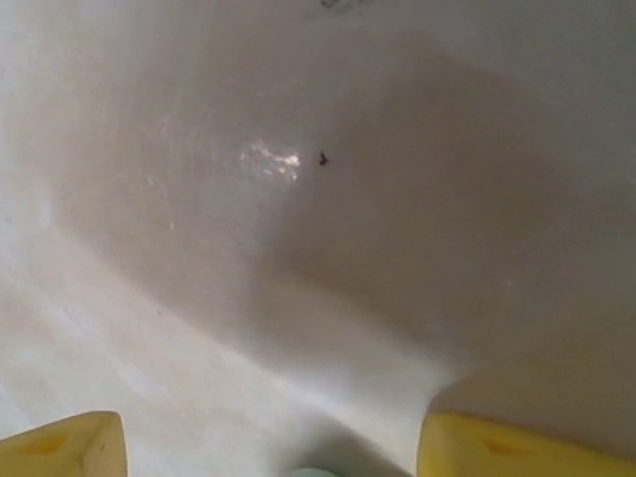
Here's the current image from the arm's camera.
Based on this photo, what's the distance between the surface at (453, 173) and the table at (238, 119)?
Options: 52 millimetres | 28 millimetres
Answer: 28 millimetres
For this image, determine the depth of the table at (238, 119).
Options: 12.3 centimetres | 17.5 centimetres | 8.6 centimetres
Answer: 8.6 centimetres
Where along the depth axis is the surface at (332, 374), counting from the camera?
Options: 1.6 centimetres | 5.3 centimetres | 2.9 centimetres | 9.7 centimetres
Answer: 9.7 centimetres
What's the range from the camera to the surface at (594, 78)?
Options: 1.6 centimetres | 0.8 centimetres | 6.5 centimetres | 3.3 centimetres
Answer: 6.5 centimetres
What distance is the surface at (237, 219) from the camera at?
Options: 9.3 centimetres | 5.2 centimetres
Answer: 9.3 centimetres
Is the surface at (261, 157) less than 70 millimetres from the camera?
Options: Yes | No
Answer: No
